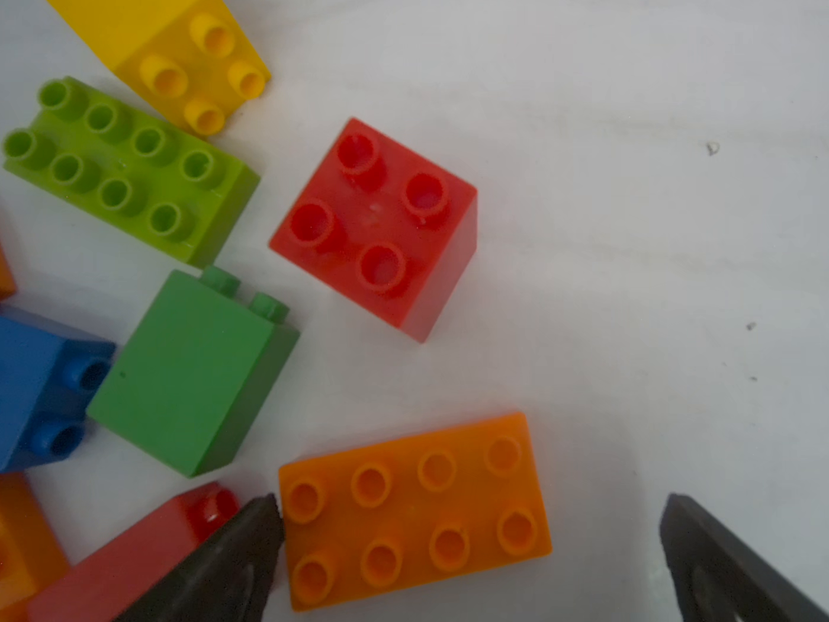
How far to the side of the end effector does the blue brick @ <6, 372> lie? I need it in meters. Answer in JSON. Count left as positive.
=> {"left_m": 0.113}
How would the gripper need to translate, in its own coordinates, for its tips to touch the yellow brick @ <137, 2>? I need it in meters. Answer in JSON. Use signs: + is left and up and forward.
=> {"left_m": 0.082, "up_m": 0.104, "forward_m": 0.054}
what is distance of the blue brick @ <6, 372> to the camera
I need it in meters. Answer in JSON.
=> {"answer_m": 0.096}
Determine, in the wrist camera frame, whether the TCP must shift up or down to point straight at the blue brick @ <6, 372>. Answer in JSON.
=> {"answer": "up"}
